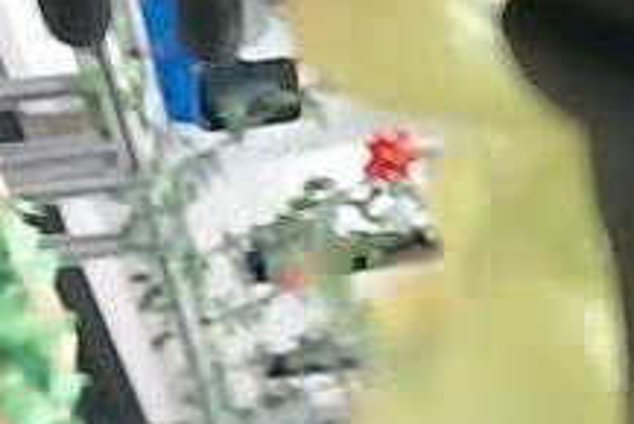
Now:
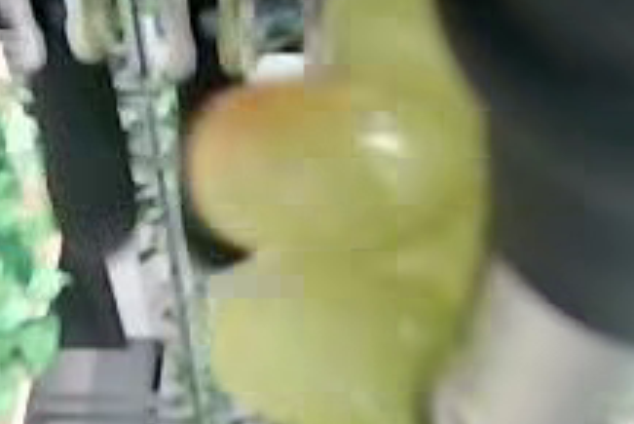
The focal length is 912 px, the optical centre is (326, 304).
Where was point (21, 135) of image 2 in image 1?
[25, 246]
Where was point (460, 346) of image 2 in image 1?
moved
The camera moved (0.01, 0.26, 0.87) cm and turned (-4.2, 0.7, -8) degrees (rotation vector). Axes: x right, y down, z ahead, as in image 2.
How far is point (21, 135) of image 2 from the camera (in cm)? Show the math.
In image 1: (25, 246)
Lens distortion: small
Corrected for the turn = (25, 246) rotated by (4.2, -0.7, 8) degrees = (26, 135)
Disparity in x = 26 - 21 = 5 px, too small to triangulate
Depth ≈ 83.5 cm
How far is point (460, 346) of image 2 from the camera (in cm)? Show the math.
In image 1: it moved, so can't triangulate
Depth ≈ 9.0 cm
